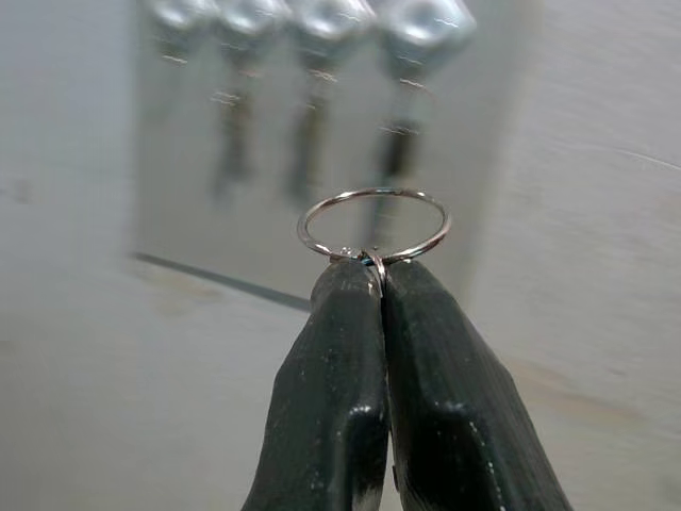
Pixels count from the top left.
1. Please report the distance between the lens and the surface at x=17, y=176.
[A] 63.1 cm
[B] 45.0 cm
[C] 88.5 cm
B
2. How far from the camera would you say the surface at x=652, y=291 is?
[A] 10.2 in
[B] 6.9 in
A
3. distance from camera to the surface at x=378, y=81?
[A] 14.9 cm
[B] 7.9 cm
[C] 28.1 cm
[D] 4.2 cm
C
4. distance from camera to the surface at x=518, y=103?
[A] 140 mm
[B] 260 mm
B
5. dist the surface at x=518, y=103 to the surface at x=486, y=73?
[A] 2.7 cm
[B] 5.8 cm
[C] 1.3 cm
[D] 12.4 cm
A
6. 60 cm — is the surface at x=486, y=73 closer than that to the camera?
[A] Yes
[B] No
A
